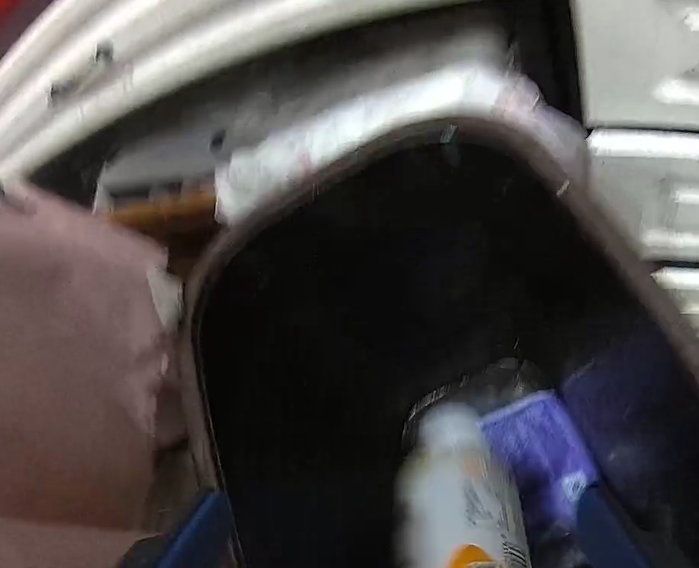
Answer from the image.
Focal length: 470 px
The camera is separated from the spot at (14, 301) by 6.0 inches.
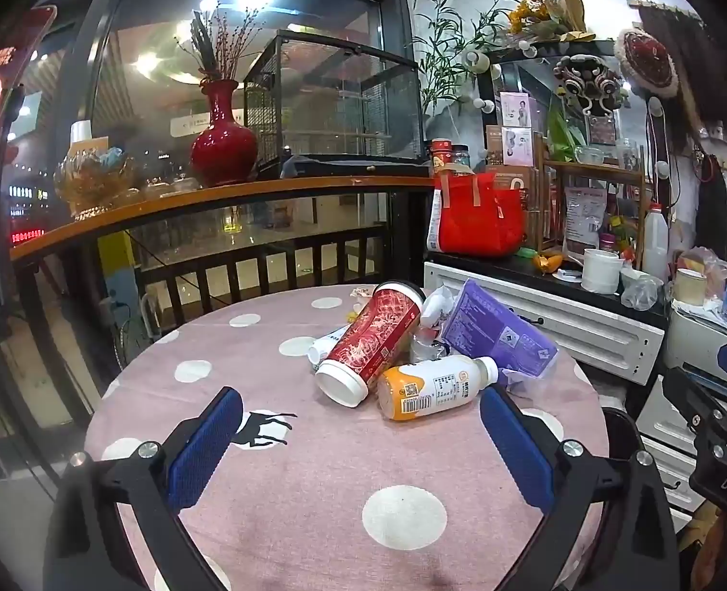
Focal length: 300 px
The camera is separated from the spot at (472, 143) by 43.0 inches.
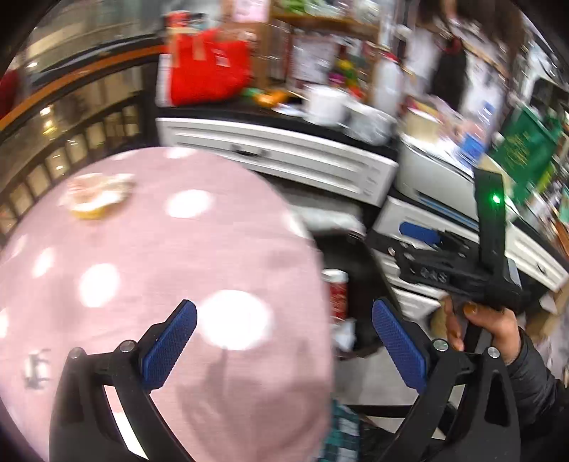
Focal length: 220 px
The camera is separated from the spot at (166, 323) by 3.2 inches.
